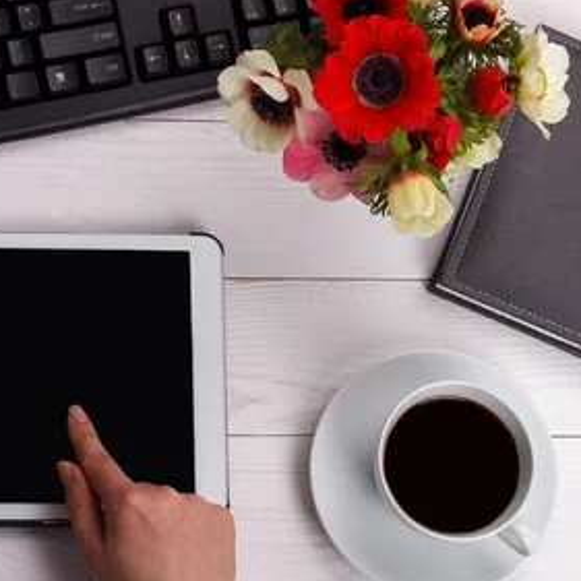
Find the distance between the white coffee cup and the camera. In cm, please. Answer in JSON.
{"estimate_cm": 104.4}

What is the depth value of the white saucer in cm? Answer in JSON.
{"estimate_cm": 108.4}

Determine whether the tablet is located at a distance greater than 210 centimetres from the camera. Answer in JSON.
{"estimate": false}

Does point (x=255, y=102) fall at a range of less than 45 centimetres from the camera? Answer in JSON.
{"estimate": false}

